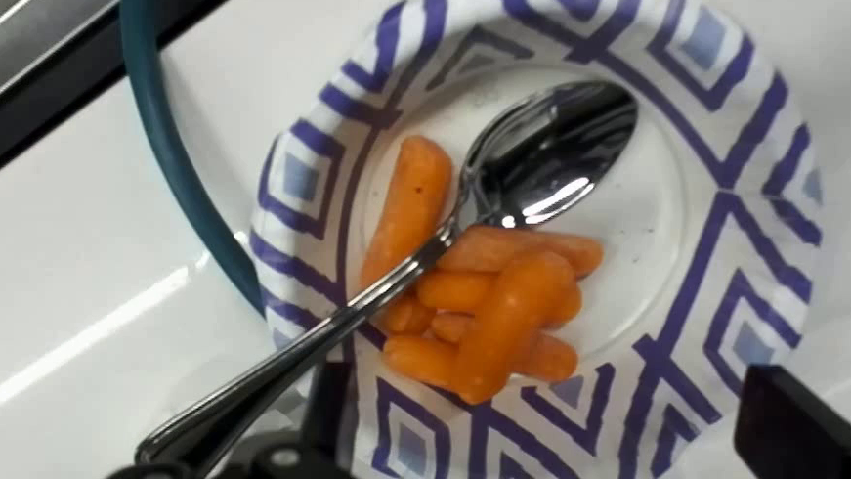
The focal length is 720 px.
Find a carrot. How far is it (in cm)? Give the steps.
Position in the image: (536, 277)
Edges: (460, 395), (552, 253)
Apparent size = √((552 − 460)² + (395 − 253)²) = 169 px
Physical size ≈ 4.9 cm
Distance from the camera = focal length × physical size ÷ apparent size = 720 × 4.9 ÷ 169 = 20.9 cm
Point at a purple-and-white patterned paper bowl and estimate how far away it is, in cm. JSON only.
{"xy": [702, 210], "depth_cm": 20.9}
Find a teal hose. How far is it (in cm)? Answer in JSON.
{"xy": [137, 18], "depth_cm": 19.4}
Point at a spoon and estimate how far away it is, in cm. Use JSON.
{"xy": [545, 150], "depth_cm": 20.4}
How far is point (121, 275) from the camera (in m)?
0.225
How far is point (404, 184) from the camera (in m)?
0.205
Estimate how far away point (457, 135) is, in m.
0.209
